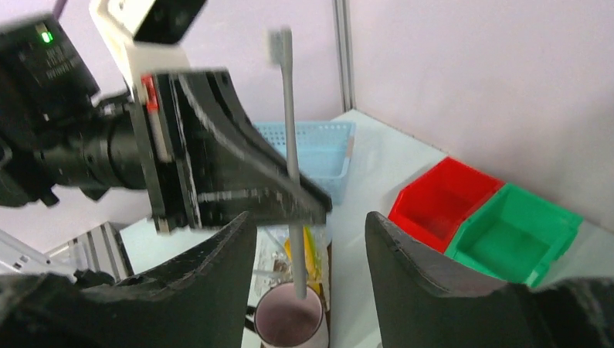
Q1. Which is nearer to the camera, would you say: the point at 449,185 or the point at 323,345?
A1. The point at 323,345

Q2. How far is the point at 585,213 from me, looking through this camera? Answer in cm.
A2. 59.4 cm

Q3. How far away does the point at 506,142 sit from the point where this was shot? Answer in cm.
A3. 66.4 cm

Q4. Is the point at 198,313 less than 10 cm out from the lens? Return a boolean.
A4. True

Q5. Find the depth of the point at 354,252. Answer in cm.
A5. 60.4 cm

